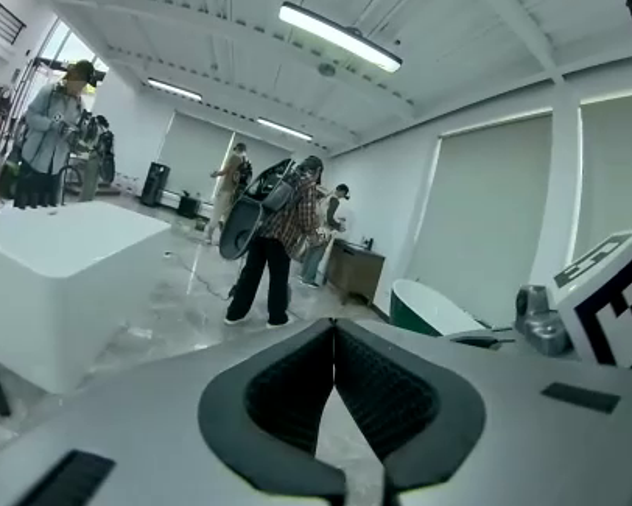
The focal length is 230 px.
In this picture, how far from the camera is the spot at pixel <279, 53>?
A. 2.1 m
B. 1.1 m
A
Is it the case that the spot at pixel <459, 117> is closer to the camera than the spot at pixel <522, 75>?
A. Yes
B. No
B
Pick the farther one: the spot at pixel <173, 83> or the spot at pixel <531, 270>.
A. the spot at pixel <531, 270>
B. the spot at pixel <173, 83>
B
